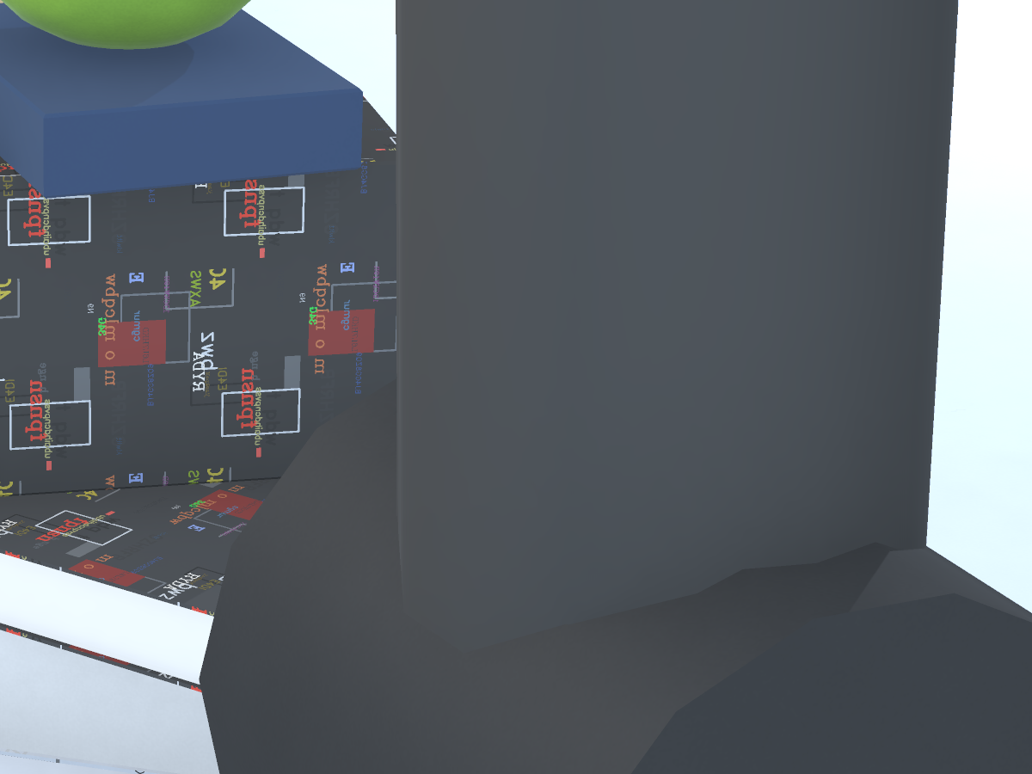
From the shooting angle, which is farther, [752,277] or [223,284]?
[223,284]

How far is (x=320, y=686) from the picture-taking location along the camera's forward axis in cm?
53.5

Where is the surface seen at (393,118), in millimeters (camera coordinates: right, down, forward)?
(-50, -109, 1385)

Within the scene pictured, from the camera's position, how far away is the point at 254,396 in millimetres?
857

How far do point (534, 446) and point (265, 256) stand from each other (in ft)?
1.192

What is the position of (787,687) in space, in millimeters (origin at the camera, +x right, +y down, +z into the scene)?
(38, 42, 479)

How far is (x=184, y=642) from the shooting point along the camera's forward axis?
799mm

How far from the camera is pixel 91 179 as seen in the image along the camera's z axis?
0.808 meters

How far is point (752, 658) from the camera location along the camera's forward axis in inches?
18.69

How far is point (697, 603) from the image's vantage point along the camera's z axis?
49.0cm

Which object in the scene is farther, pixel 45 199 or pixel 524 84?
pixel 45 199

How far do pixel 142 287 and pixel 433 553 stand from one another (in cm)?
34.0

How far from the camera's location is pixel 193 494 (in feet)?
2.807

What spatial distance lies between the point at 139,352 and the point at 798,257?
39.1 cm

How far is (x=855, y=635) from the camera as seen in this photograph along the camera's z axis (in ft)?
1.581

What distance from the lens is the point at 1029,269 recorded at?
1236 millimetres

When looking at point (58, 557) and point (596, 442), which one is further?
point (58, 557)

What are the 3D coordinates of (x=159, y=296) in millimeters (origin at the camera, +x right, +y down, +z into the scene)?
(-88, -22, 841)

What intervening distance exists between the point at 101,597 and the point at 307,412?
0.083 m

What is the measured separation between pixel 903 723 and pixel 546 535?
0.190 ft

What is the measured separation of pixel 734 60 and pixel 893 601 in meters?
0.081
